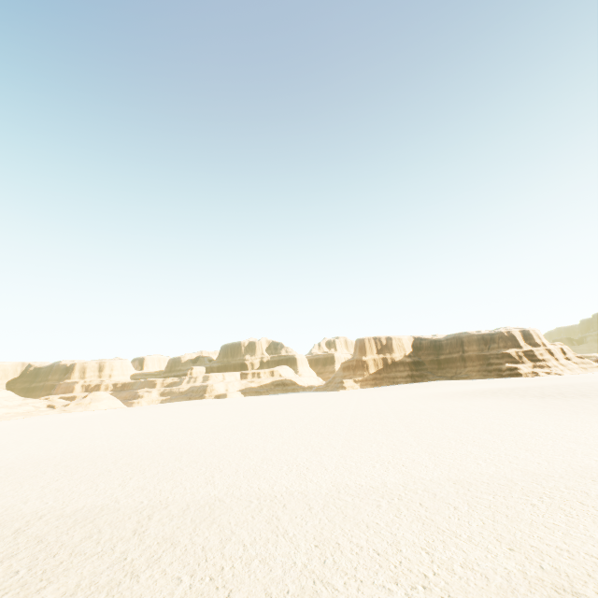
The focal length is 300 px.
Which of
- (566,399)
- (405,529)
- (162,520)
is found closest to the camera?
(405,529)

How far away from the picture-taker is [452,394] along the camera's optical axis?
140 feet

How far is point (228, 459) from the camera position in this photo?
1461 cm

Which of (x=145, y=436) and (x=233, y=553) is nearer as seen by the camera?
(x=233, y=553)

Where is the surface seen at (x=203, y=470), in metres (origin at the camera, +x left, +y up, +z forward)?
(4.14, -7.41, 12.93)

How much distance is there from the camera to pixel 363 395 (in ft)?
188

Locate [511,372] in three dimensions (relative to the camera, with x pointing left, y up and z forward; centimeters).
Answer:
(-5159, -1780, 7256)

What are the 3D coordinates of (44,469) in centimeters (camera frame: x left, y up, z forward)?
(1329, -890, 1561)

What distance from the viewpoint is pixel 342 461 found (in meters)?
12.6

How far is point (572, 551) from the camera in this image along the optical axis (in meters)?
5.41

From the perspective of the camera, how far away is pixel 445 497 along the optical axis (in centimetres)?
816

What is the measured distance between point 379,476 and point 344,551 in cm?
478

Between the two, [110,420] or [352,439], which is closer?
[352,439]

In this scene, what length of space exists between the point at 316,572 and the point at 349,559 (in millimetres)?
733

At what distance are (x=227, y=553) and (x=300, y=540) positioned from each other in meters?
1.55

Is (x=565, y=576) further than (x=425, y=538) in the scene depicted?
No

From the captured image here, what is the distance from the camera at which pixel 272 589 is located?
506cm

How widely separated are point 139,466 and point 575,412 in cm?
2668

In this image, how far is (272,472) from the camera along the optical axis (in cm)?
1183

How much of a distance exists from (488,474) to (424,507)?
3.58 meters

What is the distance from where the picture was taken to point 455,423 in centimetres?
1931

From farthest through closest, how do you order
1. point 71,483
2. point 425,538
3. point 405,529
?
point 71,483, point 405,529, point 425,538

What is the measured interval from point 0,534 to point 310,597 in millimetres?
9003
